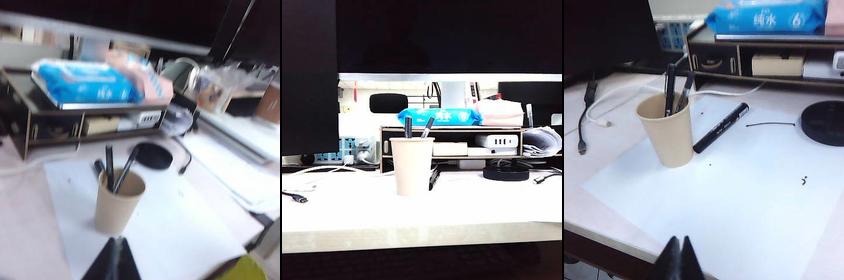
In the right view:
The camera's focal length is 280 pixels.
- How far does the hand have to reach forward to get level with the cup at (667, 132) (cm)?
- 25.0 cm.
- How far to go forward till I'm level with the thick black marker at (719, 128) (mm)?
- 331 mm.
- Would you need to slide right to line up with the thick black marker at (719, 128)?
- Yes.
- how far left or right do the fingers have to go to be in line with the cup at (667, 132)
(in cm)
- Left 5.1 cm.
